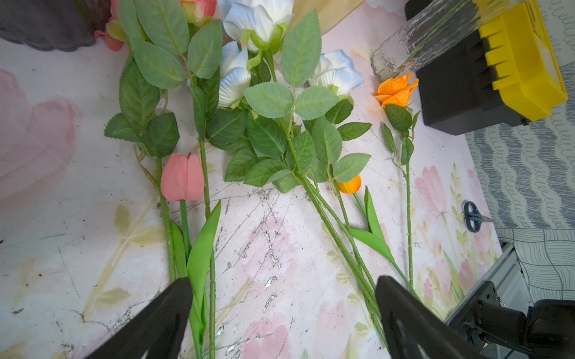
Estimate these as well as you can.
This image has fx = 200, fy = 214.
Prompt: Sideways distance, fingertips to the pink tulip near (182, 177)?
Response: Best guess: 9.0 cm to the left.

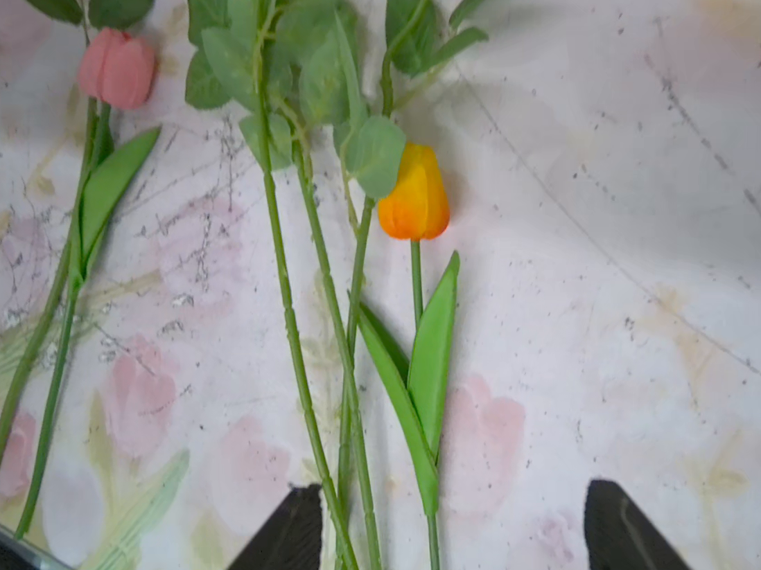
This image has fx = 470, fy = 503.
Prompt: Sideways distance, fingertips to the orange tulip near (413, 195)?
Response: Best guess: 1.8 cm to the left.

